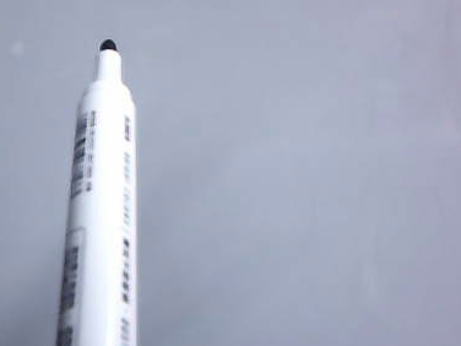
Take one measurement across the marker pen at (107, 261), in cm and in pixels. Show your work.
True size ≈ 1.4 cm
Opposite edges: (64, 258), (135, 263)
Apparent size = √((135 − 64)² + (263 − 258)²) = 71 px
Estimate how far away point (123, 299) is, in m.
0.102
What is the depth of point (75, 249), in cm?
10.8
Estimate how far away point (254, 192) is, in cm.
40.5
